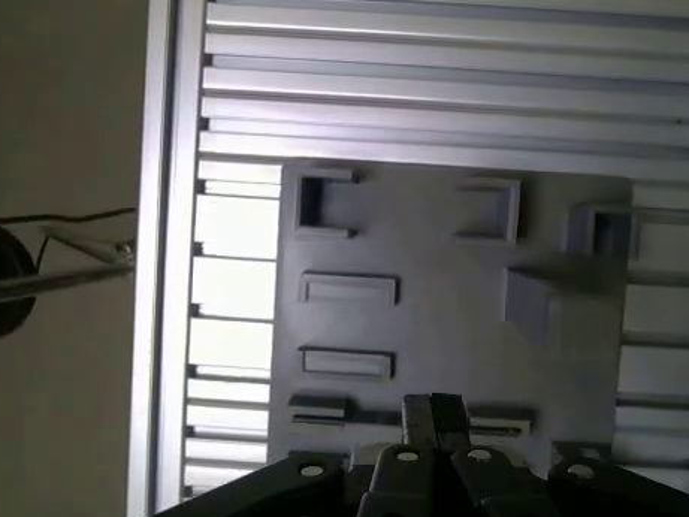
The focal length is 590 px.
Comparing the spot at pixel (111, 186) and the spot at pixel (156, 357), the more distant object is the spot at pixel (111, 186).
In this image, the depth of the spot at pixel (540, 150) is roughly 36 centimetres.
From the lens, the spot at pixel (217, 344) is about 38 centimetres away.
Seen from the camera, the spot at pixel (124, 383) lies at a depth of 119 centimetres.
